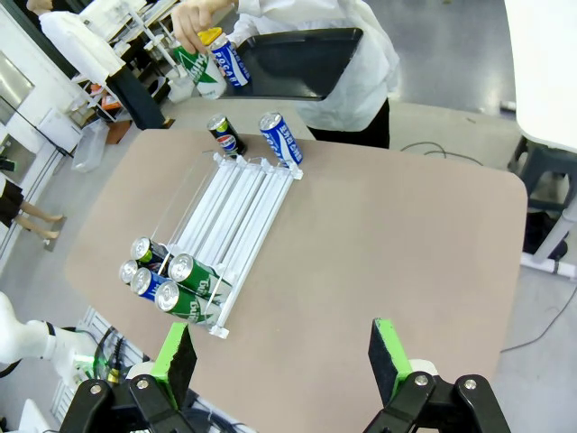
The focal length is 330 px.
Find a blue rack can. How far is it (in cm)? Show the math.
Location: (273, 126)
Opposite edges: (270, 146), (291, 133)
Size in the image = √((291 - 270)² + (146 - 133)²) = 25 px
Physical size ≈ 5.1 cm
Distance = focal length × physical size / size in the image = 330 × 5.1 / 25 = 67.3 cm
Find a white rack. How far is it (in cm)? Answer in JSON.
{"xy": [229, 216], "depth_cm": 71.9}
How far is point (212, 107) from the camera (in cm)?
255.3
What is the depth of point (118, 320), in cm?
71.8
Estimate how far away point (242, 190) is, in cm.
73.7
